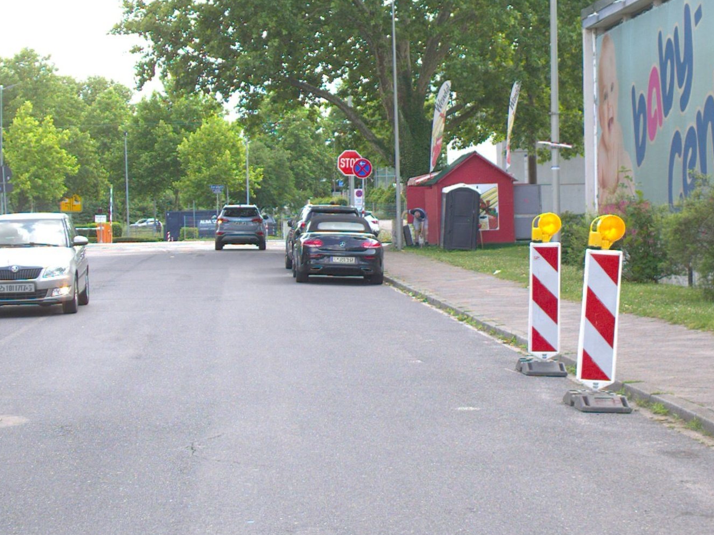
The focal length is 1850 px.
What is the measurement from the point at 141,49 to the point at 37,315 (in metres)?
43.9

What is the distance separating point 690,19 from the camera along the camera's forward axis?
44.9m

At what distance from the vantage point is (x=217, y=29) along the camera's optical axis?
64.8 m

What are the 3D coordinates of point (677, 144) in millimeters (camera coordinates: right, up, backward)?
(8049, 3061, -46691)

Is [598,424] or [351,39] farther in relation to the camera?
[351,39]

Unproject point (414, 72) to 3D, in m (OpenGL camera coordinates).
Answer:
(2.09, 7.03, -66.93)

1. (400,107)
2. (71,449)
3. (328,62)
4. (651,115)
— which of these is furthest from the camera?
(328,62)

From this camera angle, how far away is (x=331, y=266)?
124 ft

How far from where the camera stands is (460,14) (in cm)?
6835

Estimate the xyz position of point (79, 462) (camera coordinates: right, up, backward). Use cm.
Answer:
(-167, -117, -1112)

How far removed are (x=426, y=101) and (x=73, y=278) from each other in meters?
40.9

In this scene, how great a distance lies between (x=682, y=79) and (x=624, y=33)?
7.71m

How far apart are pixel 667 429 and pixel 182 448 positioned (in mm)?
3706

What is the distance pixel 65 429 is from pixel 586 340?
14.3 feet

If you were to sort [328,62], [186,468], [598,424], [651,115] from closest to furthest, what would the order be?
1. [186,468]
2. [598,424]
3. [651,115]
4. [328,62]

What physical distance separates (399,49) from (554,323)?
4776 cm

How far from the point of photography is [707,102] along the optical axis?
43222mm

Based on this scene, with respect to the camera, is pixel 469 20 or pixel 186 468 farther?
pixel 469 20

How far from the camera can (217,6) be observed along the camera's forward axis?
6396cm

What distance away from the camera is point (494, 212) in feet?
198

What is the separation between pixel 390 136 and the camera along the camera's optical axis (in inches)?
2675

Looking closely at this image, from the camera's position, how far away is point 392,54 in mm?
64696

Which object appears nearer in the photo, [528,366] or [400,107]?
[528,366]
